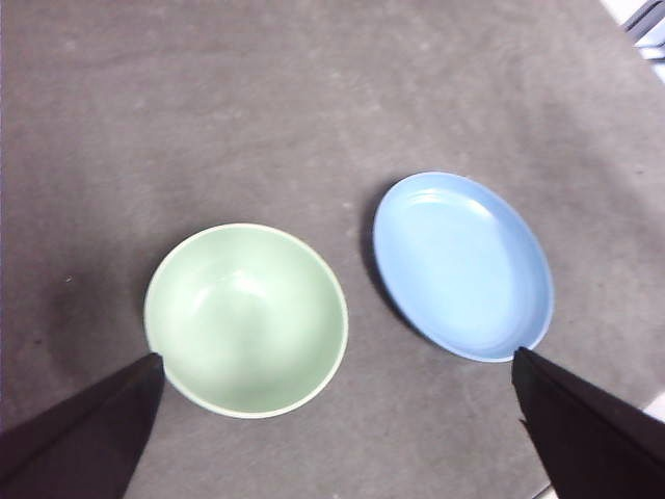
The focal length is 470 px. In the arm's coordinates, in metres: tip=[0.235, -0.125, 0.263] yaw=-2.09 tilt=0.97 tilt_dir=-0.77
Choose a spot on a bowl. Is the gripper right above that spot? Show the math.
Bowl: pixel (247, 316)
Going straight down, the gripper lands at: (217, 480)
Gap right in the image ≈ 0.006 m
Gap up in the image ≈ 0.116 m
Image right, in the arm's axes = (cos(yaw), sin(yaw)) = (cos(-2.09), sin(-2.09)) = (-0.496, -0.868)
Image up, in the arm's axes = (-sin(yaw), cos(yaw)) = (0.868, -0.496)
Move = gap right × image right + gap up × image up = 0.006 × (-0.496, -0.868) + 0.116 × (0.868, -0.496) = (0.098, -0.063) m
Target = tip + move = (0.235, -0.125) + (0.098, -0.063) = (0.333, -0.188) m
Distance to move = √(0.098² + (-0.063)²) = 0.117 m
Lined up (within 0.02 m)? 0.117 ≥ 0.02, so no
